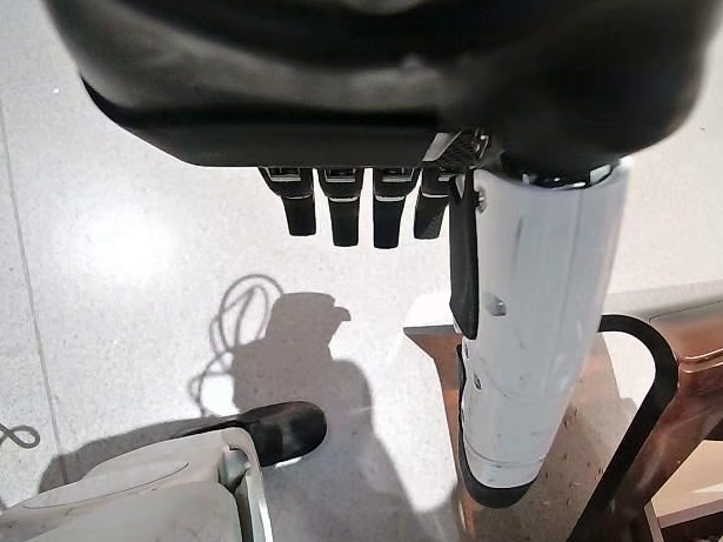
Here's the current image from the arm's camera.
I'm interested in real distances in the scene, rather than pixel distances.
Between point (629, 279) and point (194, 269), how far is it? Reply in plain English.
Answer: Just about 70.2 centimeters.
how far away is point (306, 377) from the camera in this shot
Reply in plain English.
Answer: About 51.6 centimeters.
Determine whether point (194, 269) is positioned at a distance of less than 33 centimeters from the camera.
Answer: no
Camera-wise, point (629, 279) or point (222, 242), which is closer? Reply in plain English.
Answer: Point (222, 242), I think.
